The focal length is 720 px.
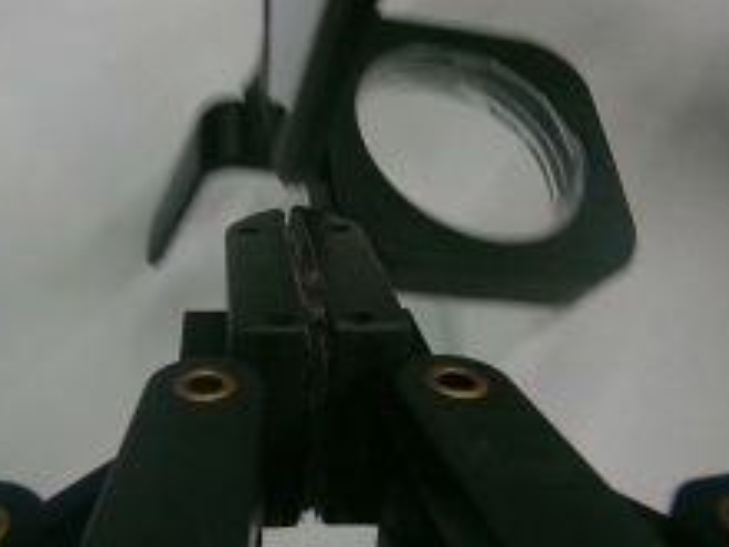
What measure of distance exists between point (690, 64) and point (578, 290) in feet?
0.906

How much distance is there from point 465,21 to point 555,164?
0.584 ft

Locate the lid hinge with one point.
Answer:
(236,140)

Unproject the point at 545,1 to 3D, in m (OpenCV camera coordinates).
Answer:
(0.087, -0.135, 0.380)

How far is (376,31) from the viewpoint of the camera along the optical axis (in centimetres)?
18.2

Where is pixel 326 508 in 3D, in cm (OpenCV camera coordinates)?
(-0.5, 2.9, 8.9)

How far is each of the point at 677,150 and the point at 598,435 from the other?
0.161 m

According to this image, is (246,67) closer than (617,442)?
No

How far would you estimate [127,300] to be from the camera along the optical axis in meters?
0.213

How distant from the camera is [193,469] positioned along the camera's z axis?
63mm

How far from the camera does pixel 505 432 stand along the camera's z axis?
73 mm

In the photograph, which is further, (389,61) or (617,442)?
(617,442)

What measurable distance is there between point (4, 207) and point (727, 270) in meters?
0.280

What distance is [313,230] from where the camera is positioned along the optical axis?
120 mm

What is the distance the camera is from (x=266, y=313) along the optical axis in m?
0.088

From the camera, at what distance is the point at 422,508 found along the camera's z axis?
0.076 meters

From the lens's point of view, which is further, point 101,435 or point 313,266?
point 101,435

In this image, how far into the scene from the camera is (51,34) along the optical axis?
0.838 ft
